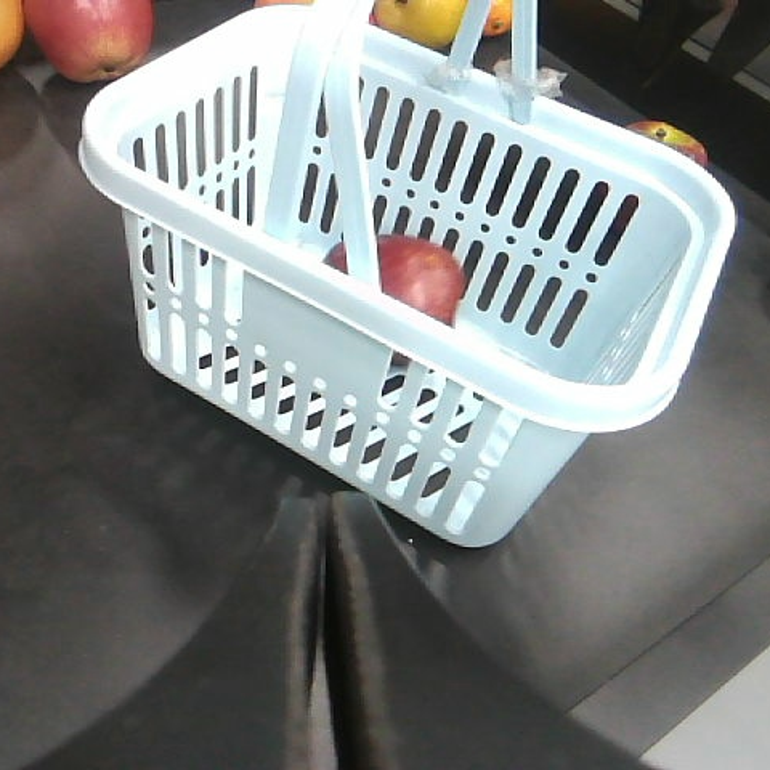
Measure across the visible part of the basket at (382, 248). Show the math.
Real span ≈ 22.9 cm
Edges: (226, 408), (537, 91)
Span in the image = √((537 − 226)² + (408 − 91)²) = 444 px
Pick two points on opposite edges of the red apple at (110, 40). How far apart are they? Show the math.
Real span ≈ 8.5 cm
Edges: (36, 40), (151, 40)
Span in the image = 151 − 36 = 115 px
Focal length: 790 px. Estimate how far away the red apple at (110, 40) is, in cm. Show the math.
Distance from the camera = focal length × real span / span in the image = 790 × 8.5 / 115 = 58.4 cm
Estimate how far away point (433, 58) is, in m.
0.43
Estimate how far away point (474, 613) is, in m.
0.38
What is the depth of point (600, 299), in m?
0.43
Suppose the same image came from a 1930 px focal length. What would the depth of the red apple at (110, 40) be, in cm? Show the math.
Distance from the camera = focal length × real span / span in the image = 1930 × 8.5 / 115 = 142.7 cm
